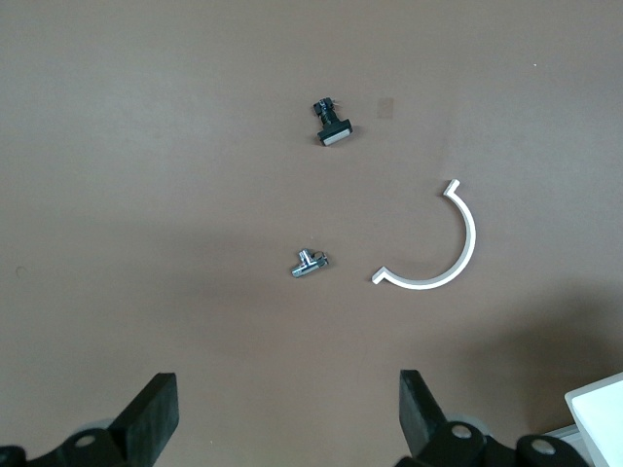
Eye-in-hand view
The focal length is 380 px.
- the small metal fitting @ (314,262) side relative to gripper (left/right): right
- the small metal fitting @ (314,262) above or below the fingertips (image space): above
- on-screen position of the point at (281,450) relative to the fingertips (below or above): below
